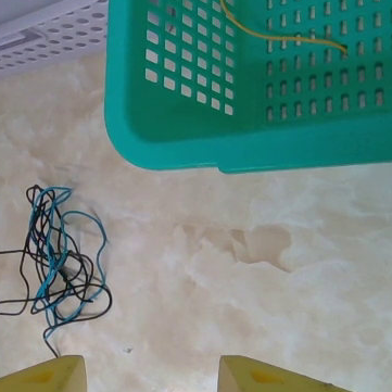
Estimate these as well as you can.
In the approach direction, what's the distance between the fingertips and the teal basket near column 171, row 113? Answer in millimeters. Roughly 160 mm.
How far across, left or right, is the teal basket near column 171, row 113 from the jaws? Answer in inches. 0.5 in right, more or less.
